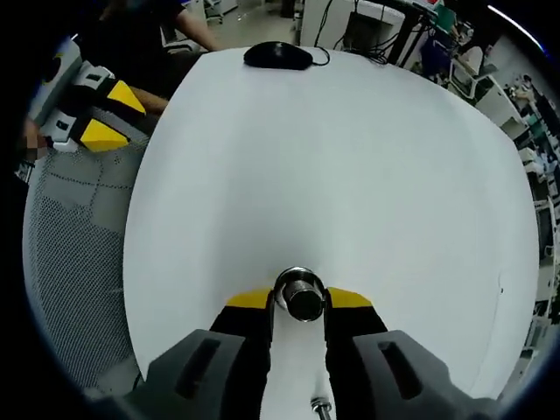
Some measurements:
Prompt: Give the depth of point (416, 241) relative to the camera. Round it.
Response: 16 cm

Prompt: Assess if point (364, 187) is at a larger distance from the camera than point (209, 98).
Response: No

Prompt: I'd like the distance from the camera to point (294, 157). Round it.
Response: 18 cm

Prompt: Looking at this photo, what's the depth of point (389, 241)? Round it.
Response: 16 cm

